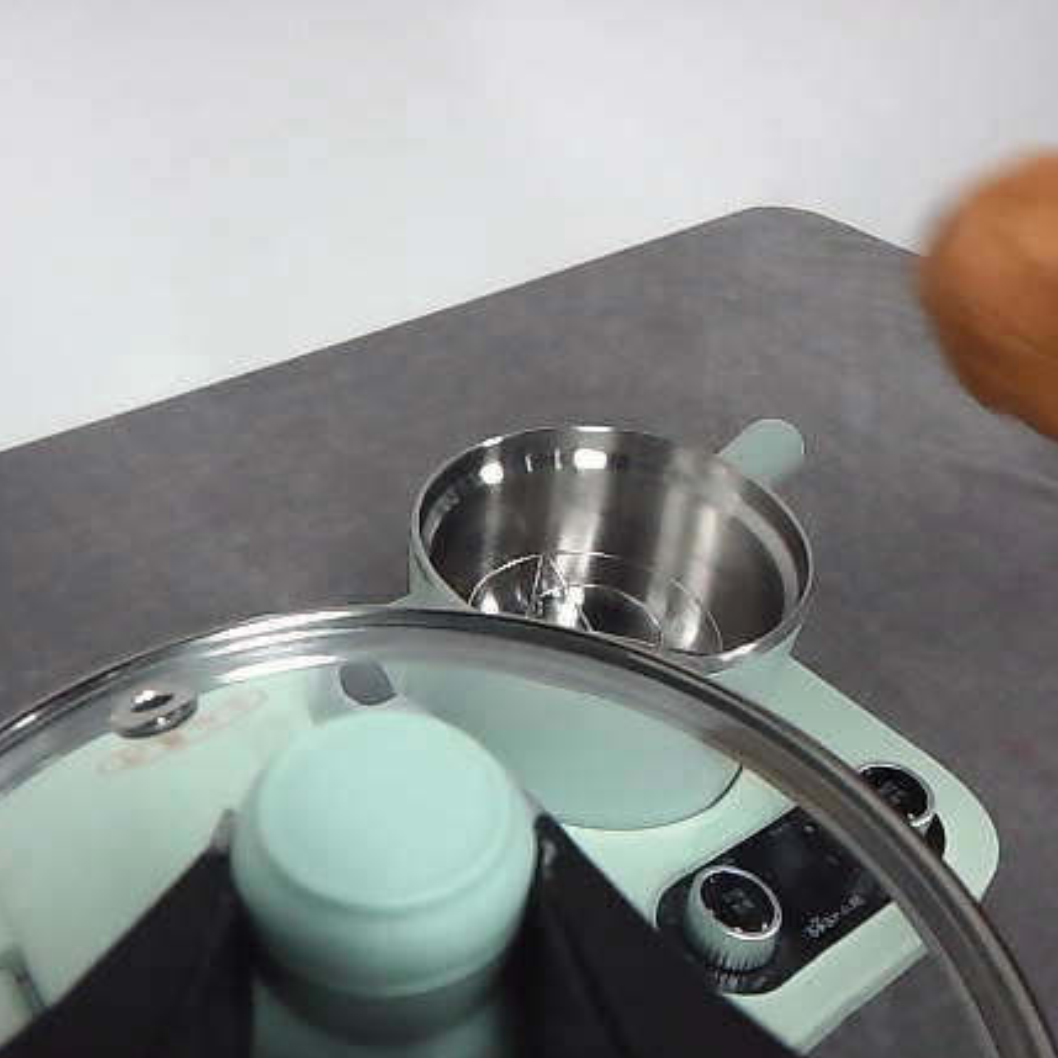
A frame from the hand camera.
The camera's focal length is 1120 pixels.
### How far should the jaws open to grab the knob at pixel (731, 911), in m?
Roughly 0.032 meters.

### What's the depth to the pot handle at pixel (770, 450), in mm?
I'd estimate 530 millimeters.

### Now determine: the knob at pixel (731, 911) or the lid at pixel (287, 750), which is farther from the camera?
I'd go with the knob.

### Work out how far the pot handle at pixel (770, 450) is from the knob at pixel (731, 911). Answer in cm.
Close to 23.4 centimeters.

